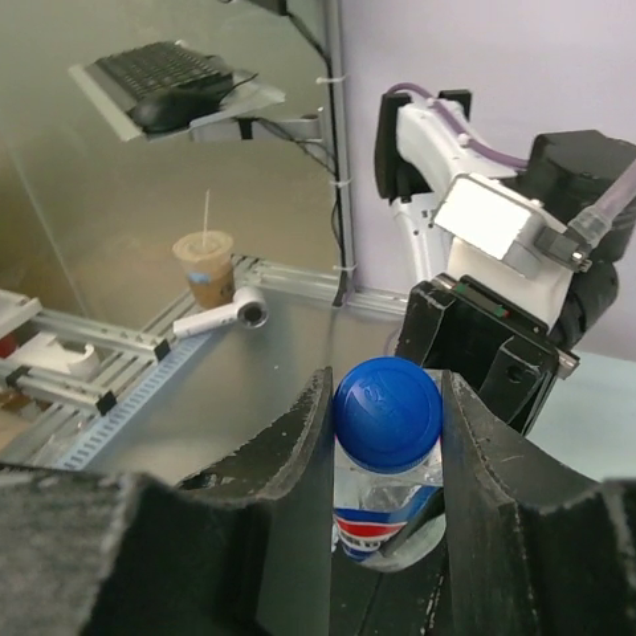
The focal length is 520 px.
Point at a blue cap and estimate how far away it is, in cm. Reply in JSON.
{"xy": [386, 404], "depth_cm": 12.8}
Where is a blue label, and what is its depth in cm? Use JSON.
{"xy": [362, 529], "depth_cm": 23.4}
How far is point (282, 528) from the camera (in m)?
0.066
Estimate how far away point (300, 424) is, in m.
0.101
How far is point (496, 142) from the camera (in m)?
0.750
